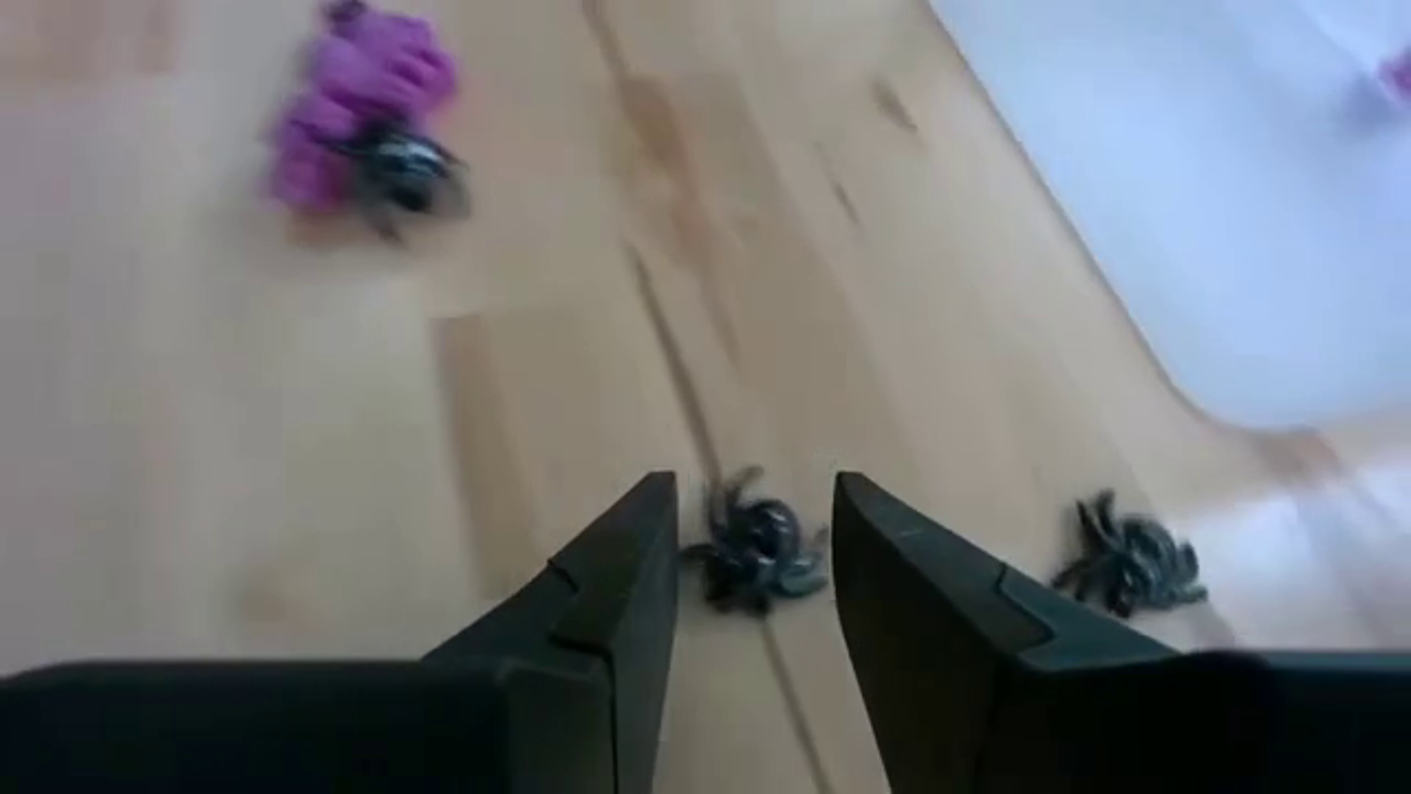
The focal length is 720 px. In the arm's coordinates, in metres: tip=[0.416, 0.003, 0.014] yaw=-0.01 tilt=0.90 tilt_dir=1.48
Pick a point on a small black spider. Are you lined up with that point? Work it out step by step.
Small black spider: at (404, 166)
Going straight down, the gripper lands at: (747, 559)
Error right in the picture ≈ -0.071 m
Error up in the picture ≈ 0.075 m
Picture right, in the arm's axes = (cos(yaw), sin(yaw)) = (cos(-0.01), sin(-0.01)) = (1.000, -0.010)
Picture up, in the arm's axes = (-sin(yaw), cos(yaw)) = (0.010, 1.000)
Move = error right × picture right + error up × picture up = -0.071 × (1.000, -0.010) + 0.075 × (0.010, 1.000) = (-0.070, 0.076) m
Goal = tip + move = (0.416, 0.003) + (-0.070, 0.076) = (0.346, 0.079) m
Length of the move = √((-0.070)² + 0.076²) = 0.103 m
Lined up (within 0.02 m)? 0.103 ≥ 0.02, so no
